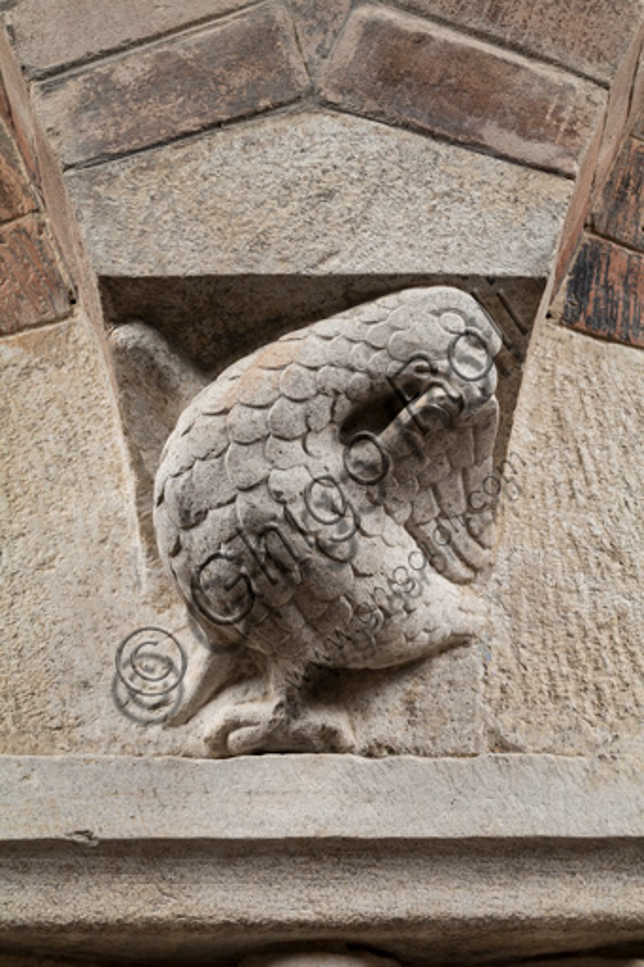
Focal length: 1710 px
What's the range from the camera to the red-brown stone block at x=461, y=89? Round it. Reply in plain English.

The red-brown stone block at x=461, y=89 sits about 5 feet away.

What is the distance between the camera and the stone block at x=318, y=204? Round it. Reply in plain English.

The stone block at x=318, y=204 sits about 5 feet away.

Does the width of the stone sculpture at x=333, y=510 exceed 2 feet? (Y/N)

N

